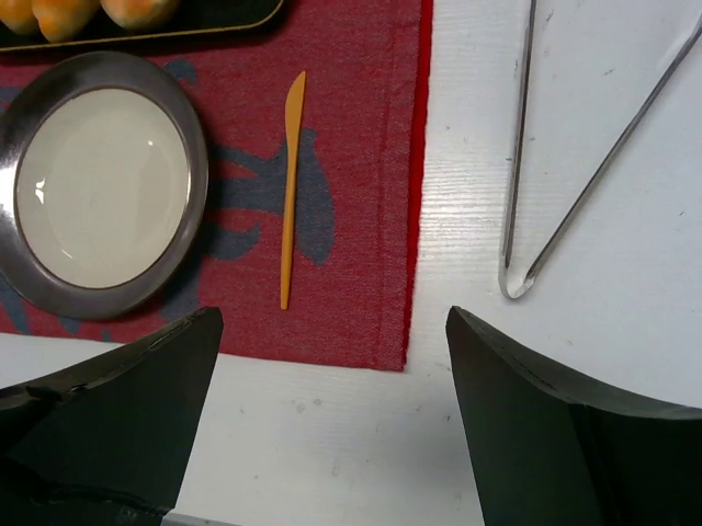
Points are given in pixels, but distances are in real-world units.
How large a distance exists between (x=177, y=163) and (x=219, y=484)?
26.7 centimetres

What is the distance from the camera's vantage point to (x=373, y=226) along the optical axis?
325mm

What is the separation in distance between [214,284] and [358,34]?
230mm

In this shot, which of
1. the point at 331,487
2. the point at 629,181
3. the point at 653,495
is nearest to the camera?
the point at 653,495

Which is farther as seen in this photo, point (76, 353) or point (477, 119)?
point (76, 353)

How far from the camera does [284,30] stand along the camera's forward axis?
0.346 m

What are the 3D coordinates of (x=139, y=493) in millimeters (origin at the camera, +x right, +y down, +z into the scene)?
(-47, 50, 95)

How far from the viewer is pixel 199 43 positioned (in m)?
0.359

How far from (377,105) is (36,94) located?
0.300 meters

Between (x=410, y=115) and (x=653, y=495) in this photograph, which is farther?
(x=410, y=115)

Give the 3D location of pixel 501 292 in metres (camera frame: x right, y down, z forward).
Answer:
(0.109, 0.016, 0.311)

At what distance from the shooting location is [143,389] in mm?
96

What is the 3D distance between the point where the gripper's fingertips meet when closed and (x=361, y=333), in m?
0.176

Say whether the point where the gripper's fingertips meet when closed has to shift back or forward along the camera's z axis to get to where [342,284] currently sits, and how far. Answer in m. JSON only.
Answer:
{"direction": "forward", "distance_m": 0.179}

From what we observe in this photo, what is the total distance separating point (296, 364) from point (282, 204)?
0.128m

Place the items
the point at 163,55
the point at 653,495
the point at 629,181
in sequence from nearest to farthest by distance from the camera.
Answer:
the point at 653,495 → the point at 629,181 → the point at 163,55

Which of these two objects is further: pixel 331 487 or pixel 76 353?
pixel 76 353

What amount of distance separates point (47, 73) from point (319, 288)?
11.88 inches

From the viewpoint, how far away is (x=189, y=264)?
1.162 ft

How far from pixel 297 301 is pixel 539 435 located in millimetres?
269

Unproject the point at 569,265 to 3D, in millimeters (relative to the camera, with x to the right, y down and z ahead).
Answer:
(155, -3, 302)

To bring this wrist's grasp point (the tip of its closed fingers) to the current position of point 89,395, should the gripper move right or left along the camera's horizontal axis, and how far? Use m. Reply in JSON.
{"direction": "left", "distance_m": 0.041}

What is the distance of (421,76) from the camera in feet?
1.078

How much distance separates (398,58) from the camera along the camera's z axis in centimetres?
32.8

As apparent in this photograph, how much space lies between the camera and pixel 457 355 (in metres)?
0.137

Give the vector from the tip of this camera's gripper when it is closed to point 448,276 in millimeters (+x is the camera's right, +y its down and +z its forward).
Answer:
(78, -11, 170)

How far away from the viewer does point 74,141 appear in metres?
0.379
